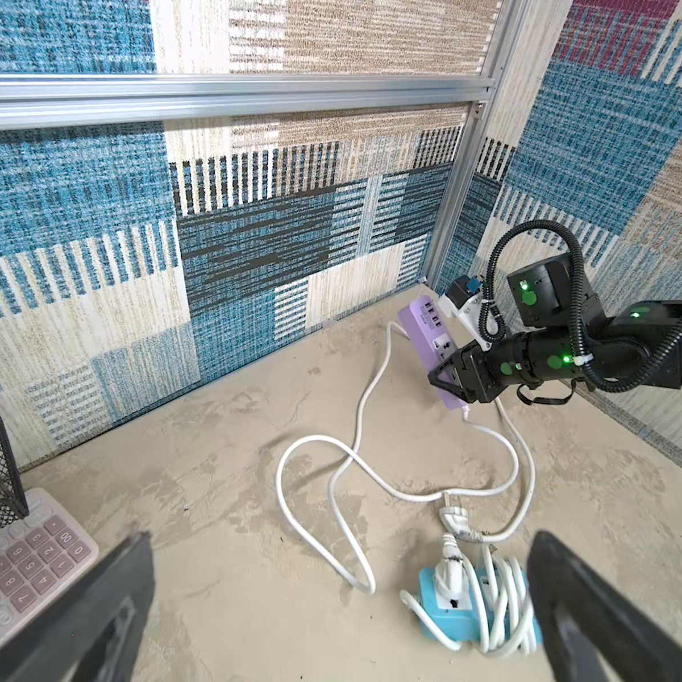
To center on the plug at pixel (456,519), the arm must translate right.
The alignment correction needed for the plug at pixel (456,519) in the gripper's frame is 14 centimeters right and 31 centimeters down.
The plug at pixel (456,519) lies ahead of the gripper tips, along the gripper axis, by 26 centimeters.
